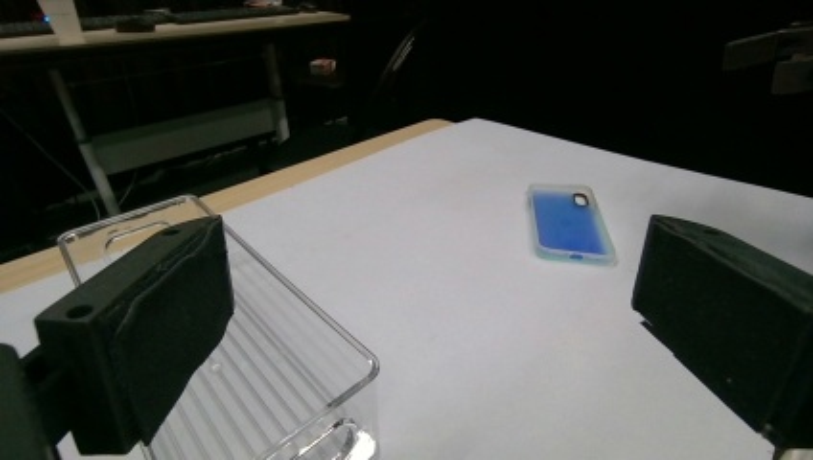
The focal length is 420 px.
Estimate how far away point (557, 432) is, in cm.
25.0
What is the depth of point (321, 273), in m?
0.383
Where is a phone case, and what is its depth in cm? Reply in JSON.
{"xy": [572, 234], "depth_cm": 42.8}
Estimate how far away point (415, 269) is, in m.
0.387
